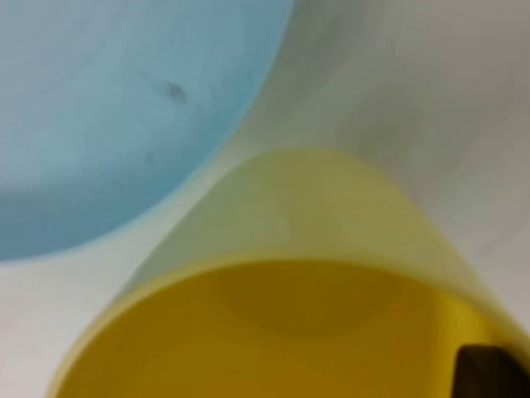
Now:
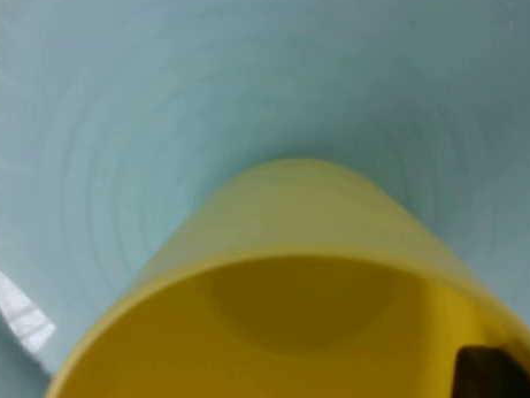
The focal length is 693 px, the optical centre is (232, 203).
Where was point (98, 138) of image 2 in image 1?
out of view
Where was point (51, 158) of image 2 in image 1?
out of view
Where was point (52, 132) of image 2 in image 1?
out of view
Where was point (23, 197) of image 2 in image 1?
out of view
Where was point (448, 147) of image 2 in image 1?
out of view
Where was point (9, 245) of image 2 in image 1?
out of view
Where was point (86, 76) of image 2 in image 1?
out of view
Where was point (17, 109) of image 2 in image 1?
out of view
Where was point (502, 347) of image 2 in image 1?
on the gripper
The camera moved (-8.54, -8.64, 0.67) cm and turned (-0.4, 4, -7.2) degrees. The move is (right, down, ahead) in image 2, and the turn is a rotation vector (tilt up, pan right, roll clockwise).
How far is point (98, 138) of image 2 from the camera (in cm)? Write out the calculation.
Same point in image 1: out of view, so can't triangulate
Depth by eye ≈ 17.3 cm
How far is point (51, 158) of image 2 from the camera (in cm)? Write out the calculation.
Same point in image 1: out of view, so can't triangulate
Depth by eye ≈ 17.6 cm
